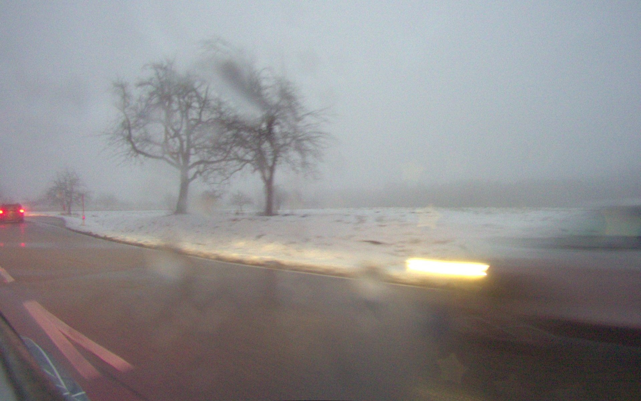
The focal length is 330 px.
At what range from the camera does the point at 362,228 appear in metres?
11.0

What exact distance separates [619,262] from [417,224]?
739 cm

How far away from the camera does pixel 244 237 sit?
1382 centimetres

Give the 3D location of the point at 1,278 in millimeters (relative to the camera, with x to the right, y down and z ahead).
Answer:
(-6908, 1692, 7333)

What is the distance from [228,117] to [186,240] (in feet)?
48.7

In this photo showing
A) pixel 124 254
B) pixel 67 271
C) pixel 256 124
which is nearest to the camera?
pixel 256 124

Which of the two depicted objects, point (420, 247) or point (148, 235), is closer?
point (420, 247)

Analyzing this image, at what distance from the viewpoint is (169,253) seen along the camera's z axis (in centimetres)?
1134

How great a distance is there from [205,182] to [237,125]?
1418cm

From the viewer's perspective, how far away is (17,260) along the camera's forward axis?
1001cm

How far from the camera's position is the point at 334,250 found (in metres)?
10.6

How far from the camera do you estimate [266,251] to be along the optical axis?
12.0m

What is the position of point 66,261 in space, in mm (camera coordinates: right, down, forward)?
(-7360, 1767, 9831)

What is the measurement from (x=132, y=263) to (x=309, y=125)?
9036 millimetres

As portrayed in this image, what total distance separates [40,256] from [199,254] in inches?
213

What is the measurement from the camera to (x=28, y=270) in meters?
8.34

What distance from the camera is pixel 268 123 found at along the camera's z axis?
7.94ft

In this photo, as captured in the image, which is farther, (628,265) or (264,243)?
(264,243)

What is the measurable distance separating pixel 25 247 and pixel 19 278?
27.1ft

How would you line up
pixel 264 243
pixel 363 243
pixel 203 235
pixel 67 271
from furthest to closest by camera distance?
pixel 203 235, pixel 264 243, pixel 363 243, pixel 67 271

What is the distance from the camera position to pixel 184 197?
21614 millimetres

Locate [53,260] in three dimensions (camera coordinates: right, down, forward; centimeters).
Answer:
(-789, 177, 1003)

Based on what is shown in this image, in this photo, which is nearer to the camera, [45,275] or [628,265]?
[628,265]
